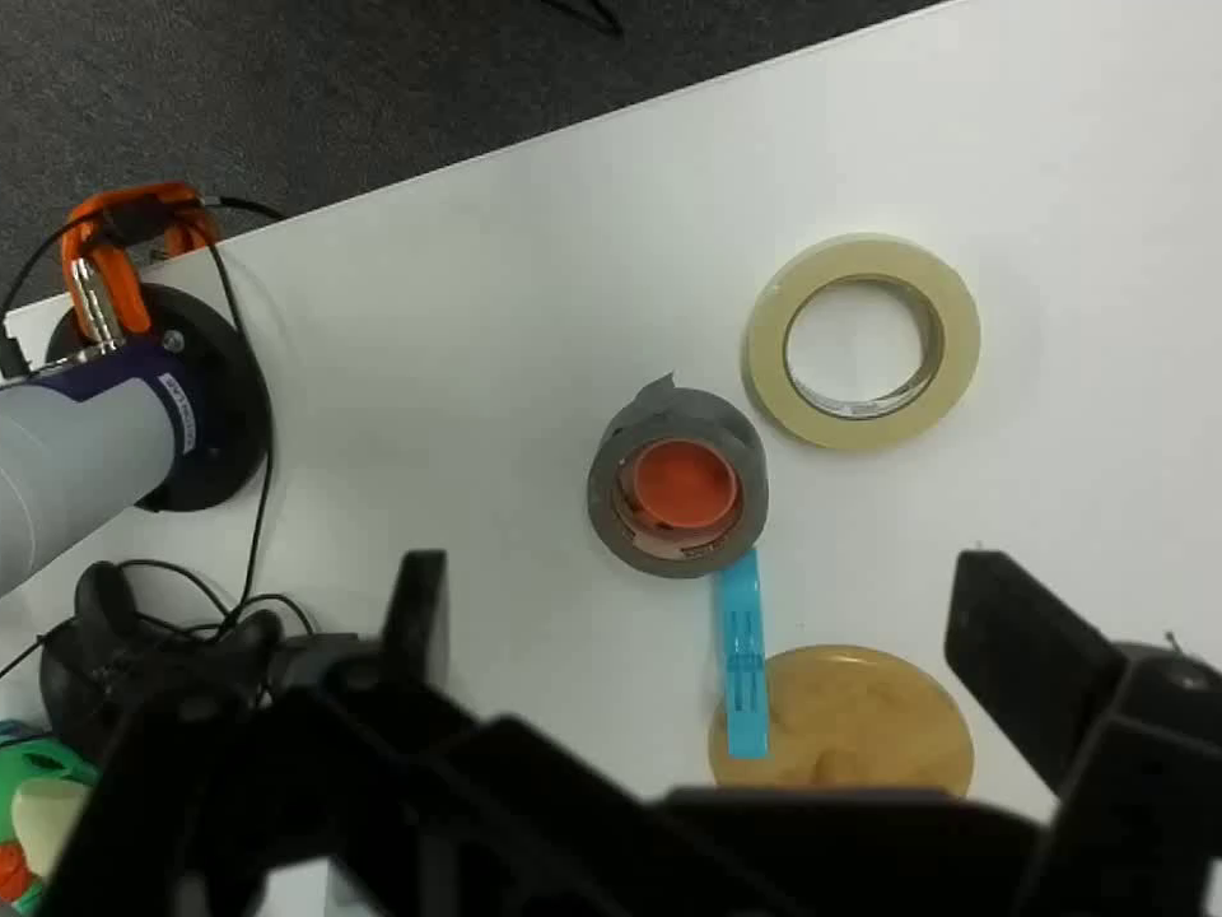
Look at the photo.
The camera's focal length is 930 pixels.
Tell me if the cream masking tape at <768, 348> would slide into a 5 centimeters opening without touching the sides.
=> No.
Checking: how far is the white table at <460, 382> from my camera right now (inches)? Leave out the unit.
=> 23.2
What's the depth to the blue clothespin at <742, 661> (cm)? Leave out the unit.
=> 56.3
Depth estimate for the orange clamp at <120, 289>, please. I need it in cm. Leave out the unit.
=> 59.2
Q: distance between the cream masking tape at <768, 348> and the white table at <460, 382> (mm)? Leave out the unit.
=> 189
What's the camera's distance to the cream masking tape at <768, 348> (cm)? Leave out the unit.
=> 52.8
